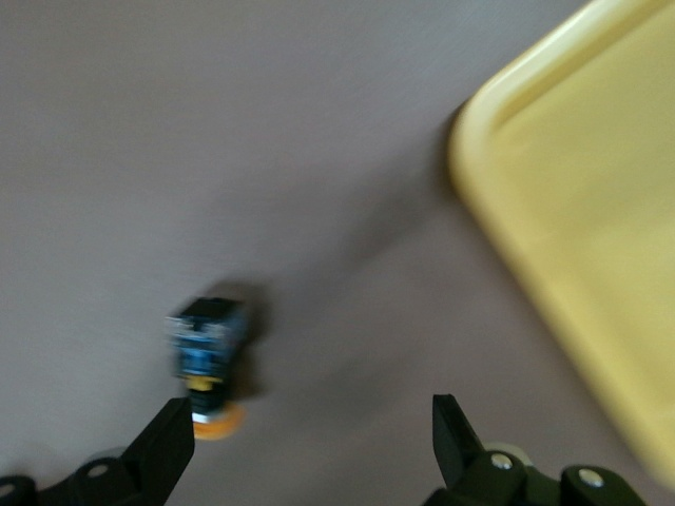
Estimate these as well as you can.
### On which side, left or right, of the fingers is the yellow tray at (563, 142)? Tell me briefly.
It's right for the yellow tray.

### how far ahead along the gripper direction is the yellow tray
Tell me briefly.
Around 5.8 cm to go.

